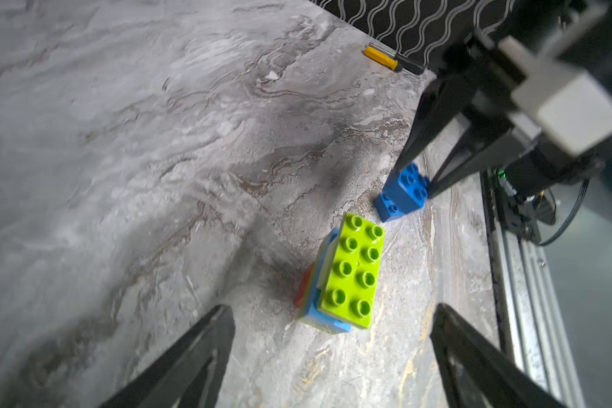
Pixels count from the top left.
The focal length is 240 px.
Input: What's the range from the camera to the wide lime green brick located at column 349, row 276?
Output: 5.8 in
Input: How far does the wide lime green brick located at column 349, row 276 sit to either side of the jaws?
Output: right 0.4 in
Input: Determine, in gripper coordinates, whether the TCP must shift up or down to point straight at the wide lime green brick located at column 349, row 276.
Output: down
